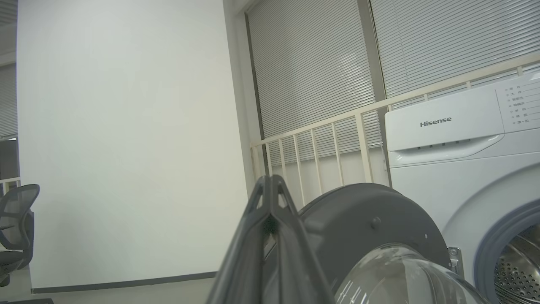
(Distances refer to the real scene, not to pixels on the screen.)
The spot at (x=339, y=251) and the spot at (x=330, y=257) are 0.014 m apart.
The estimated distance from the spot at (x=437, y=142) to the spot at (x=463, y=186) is 0.095 m.
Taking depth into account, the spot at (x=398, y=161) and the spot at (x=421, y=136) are 0.072 m apart.
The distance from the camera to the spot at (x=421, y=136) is 0.423 m.
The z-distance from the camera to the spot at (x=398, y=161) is 0.461 m.
